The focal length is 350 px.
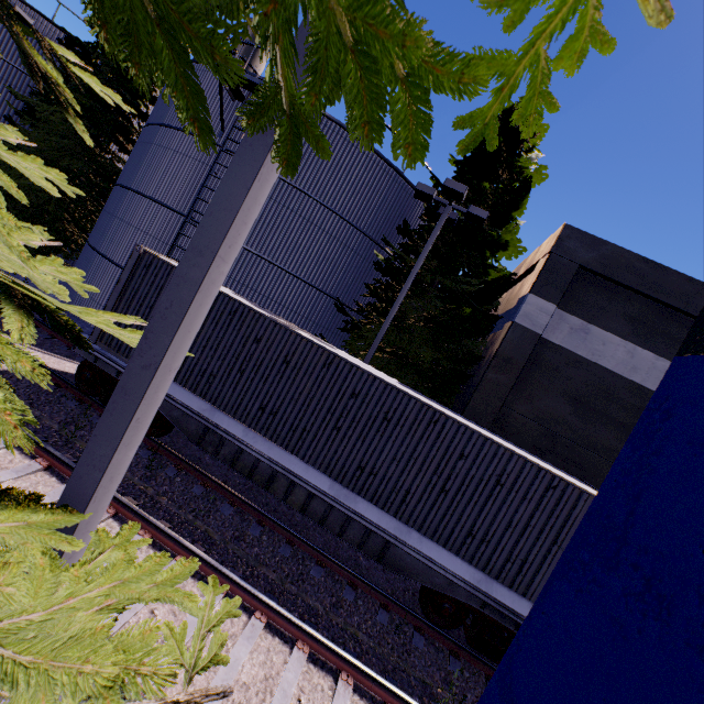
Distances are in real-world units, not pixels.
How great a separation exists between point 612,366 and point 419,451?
25.8 feet

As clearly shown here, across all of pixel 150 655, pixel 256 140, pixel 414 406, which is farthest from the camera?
pixel 414 406

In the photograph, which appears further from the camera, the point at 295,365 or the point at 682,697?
the point at 295,365

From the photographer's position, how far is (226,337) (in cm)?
807

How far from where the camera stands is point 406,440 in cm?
727

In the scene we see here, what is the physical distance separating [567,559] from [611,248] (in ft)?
42.5

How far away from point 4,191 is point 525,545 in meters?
24.2

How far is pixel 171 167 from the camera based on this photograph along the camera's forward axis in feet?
47.7

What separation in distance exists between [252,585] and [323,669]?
5.62 feet

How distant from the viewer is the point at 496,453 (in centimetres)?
697

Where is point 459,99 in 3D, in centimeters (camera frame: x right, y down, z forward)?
(28, -65, 90)

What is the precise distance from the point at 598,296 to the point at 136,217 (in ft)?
58.0

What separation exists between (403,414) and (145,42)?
22.5 feet

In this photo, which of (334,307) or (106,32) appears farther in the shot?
(334,307)

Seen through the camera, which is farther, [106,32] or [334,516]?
[334,516]

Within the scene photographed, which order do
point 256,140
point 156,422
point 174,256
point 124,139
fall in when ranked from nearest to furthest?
point 256,140 < point 156,422 < point 174,256 < point 124,139

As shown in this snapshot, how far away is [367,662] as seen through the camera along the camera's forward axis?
585 centimetres

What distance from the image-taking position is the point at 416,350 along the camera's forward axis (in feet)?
43.5

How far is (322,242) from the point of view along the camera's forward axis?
1477 centimetres

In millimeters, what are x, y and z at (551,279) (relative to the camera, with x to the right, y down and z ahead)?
(6328, -2284, 11156)

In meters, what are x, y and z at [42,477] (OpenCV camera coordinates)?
(-5.26, 2.14, 5.98)

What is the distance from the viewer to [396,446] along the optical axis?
7.32 metres

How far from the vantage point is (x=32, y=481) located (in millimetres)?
5812
